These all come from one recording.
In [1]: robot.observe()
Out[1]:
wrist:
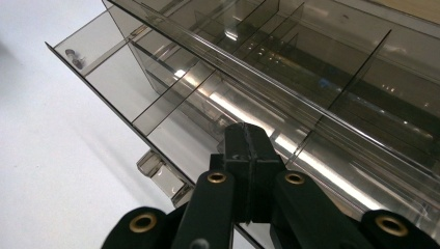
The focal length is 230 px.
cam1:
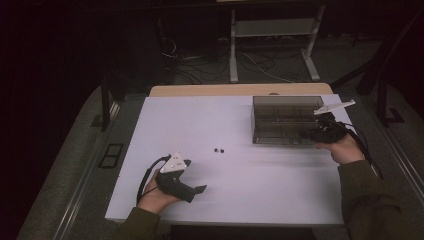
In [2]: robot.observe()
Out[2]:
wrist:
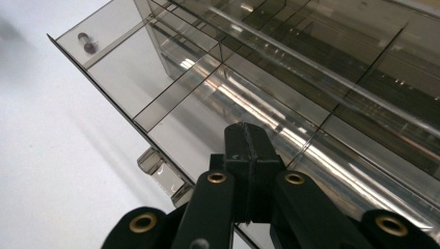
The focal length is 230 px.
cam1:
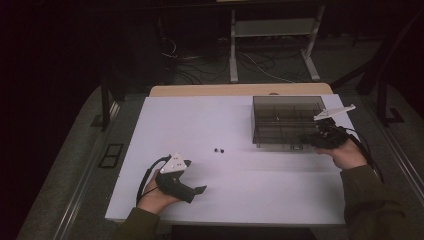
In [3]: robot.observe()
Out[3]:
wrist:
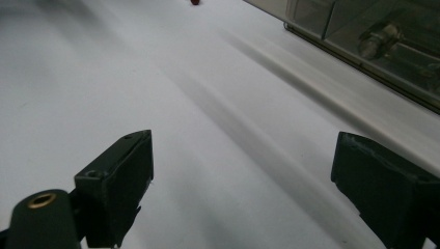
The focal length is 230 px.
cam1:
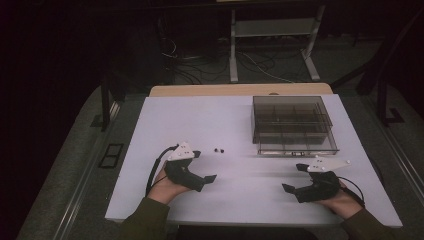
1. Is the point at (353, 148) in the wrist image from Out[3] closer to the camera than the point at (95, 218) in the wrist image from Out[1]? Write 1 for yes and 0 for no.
1
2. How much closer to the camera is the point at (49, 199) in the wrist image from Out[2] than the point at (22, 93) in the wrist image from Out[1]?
2.6 inches
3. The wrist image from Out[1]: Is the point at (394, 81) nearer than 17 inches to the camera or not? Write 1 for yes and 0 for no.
1
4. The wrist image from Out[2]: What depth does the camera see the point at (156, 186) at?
about 7.3 inches
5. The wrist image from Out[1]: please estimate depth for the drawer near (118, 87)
about 9.6 inches
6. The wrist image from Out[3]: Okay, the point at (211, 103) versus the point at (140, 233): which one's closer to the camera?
the point at (140, 233)
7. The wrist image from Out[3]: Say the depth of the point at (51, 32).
about 9.5 inches
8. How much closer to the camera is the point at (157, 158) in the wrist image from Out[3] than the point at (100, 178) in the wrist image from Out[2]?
1.8 inches
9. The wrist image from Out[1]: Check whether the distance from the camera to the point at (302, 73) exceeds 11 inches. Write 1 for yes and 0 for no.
0
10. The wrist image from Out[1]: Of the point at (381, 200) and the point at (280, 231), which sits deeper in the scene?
the point at (381, 200)
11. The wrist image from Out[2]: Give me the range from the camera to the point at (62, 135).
about 8.6 inches
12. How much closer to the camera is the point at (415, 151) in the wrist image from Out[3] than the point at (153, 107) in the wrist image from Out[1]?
3.4 inches
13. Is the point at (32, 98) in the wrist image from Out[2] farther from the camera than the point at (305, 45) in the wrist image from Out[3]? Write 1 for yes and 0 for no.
1
